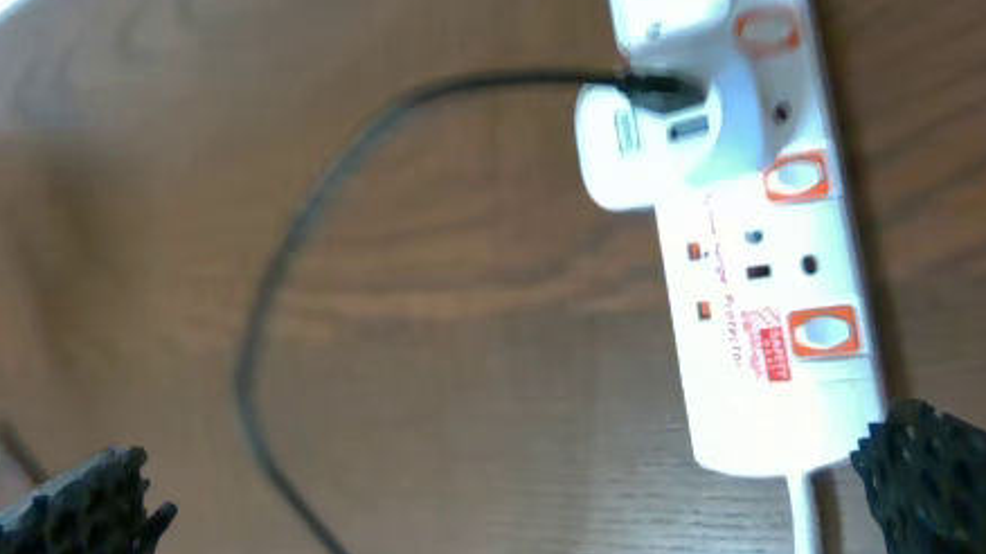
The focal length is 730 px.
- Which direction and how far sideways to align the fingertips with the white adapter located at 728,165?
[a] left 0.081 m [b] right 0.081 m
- b
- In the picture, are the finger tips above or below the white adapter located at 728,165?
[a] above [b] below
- b
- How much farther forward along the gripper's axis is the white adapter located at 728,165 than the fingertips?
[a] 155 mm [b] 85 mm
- a
